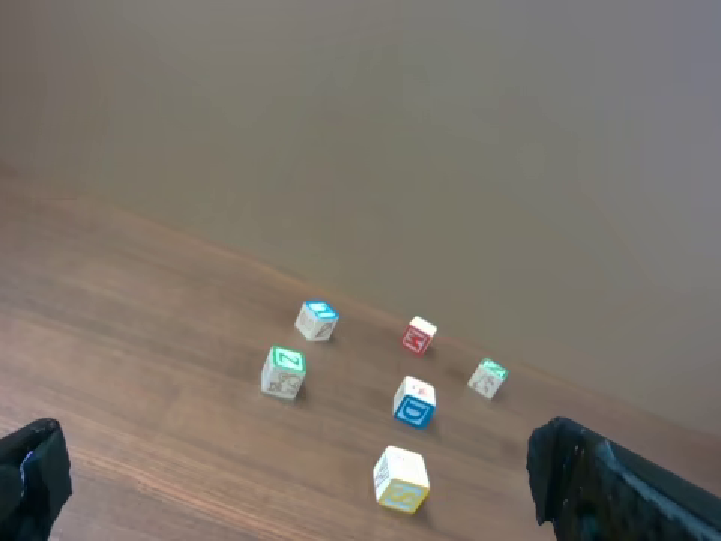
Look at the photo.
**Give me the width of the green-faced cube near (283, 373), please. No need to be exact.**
4 centimeters.

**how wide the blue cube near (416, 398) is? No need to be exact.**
4 centimeters.

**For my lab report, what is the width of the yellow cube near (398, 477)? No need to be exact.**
4 centimeters.

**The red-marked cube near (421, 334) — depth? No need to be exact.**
57 centimeters.

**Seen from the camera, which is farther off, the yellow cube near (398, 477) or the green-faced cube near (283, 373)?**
The green-faced cube.

